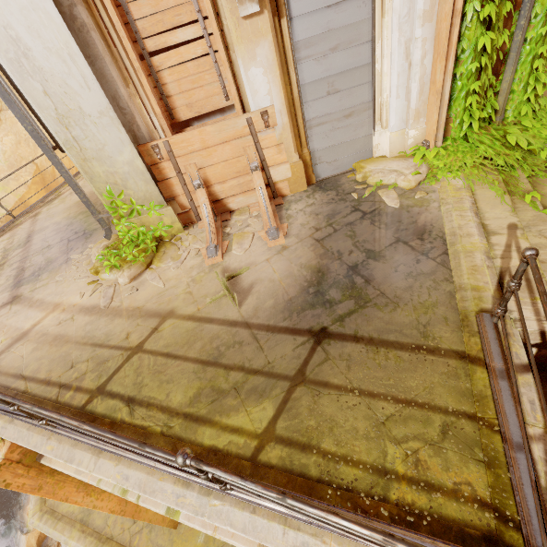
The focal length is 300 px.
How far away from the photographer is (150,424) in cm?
310

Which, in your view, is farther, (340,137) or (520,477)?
(340,137)

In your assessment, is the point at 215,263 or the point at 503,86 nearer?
the point at 215,263

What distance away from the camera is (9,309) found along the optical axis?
5.16 meters

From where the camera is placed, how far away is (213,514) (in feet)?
7.97

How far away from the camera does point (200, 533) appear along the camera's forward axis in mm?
6925

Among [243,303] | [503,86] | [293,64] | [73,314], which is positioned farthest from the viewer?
[503,86]

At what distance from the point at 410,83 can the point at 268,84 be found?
226 cm

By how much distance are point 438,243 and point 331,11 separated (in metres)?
3.54

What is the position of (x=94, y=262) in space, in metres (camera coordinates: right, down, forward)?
(-3.43, -0.22, 5.58)

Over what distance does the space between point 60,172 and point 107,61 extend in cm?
187

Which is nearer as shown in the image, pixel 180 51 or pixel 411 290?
pixel 411 290

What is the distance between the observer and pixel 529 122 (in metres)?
5.52

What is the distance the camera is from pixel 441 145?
16.6 ft

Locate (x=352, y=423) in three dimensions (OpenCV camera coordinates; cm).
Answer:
(70, 133, 268)

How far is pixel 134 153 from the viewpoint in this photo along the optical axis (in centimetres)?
448

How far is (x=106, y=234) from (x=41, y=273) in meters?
1.65

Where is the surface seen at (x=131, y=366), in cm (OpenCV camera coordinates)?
(-177, 115, 368)

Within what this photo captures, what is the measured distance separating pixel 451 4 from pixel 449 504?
5467 millimetres

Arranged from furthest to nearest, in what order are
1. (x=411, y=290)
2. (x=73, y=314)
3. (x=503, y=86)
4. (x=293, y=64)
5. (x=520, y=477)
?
(x=503, y=86)
(x=73, y=314)
(x=293, y=64)
(x=411, y=290)
(x=520, y=477)

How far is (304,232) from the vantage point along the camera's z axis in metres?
4.70

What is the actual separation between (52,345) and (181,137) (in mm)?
3669

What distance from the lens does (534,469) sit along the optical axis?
7.00 feet
